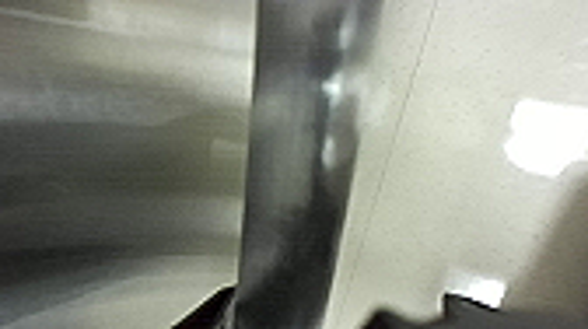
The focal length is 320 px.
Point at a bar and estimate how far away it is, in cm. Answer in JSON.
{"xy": [292, 166], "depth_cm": 8.8}
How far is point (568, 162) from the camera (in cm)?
69.1
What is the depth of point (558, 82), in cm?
66.3
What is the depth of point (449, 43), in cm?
70.9
